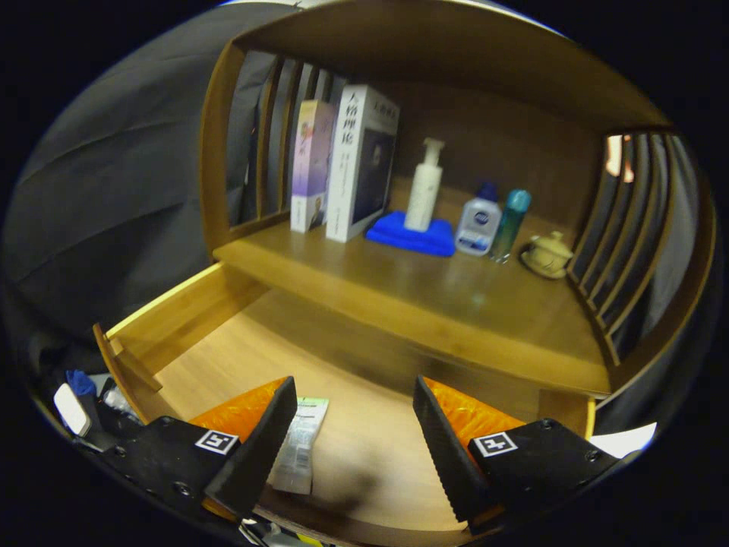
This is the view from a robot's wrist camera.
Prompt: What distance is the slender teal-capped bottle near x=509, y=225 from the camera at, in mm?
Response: 354mm or so.

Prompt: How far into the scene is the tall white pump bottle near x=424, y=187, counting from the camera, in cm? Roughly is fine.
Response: Maybe 37cm.

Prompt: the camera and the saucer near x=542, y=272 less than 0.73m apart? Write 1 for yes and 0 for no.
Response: 1

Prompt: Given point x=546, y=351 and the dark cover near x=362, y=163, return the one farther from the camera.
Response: The dark cover near x=362, y=163, by depth.

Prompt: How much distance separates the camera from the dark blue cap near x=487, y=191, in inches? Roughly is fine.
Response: Looks like 13in.

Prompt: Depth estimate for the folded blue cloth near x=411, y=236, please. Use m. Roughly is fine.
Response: That's 0.37m.

